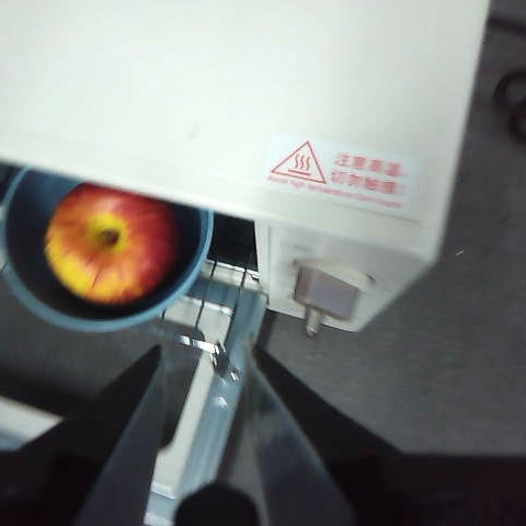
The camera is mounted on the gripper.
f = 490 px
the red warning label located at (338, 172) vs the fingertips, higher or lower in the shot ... Higher.
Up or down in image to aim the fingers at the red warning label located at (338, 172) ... Up.
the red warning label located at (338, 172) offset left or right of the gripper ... Right: 1.9 inches.
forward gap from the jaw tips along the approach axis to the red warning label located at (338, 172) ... 2.7 inches.
